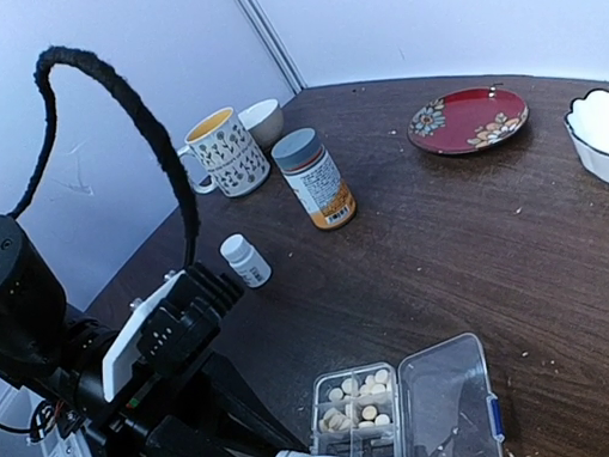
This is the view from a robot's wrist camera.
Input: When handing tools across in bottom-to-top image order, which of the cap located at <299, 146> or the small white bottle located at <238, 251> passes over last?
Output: the cap
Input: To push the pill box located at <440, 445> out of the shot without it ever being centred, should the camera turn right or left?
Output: left
